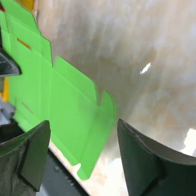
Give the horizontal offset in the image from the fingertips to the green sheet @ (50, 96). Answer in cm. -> Approximately 4.7 centimeters to the left.
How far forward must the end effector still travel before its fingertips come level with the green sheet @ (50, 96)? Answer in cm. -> Approximately 6.8 centimeters.
